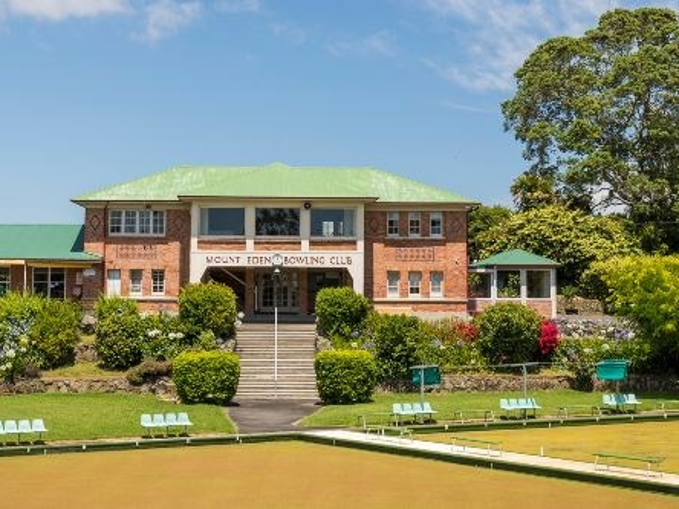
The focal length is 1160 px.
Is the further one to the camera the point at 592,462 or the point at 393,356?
the point at 393,356

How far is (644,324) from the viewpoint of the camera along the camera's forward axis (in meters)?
39.6

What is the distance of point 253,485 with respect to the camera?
855 inches

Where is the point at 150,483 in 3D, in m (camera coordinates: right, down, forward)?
(-3.58, 4.35, 22.06)

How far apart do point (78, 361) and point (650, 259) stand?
2030 centimetres

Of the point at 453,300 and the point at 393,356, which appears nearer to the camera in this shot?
the point at 393,356

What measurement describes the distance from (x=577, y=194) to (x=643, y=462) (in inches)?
1299

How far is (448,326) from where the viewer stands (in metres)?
42.8

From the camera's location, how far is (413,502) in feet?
64.8

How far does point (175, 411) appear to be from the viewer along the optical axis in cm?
3449

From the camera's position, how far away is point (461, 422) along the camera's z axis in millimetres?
32955

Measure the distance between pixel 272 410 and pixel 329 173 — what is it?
668 inches

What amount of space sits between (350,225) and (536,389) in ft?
35.6

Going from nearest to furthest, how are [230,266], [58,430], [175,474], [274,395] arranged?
1. [175,474]
2. [58,430]
3. [274,395]
4. [230,266]

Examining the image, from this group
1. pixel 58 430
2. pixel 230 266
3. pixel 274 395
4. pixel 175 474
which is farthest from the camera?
pixel 230 266

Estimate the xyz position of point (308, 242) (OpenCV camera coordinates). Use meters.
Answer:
(-1.26, -0.49, 46.82)

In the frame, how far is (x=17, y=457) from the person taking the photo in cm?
2676

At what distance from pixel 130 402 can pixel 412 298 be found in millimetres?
15452

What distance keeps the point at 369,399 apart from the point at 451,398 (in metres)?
3.01

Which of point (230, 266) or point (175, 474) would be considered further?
point (230, 266)

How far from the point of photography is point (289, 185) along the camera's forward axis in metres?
47.6

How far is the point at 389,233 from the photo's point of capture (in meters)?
48.4

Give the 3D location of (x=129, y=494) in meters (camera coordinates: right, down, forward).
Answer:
(-3.74, 4.28, 20.70)
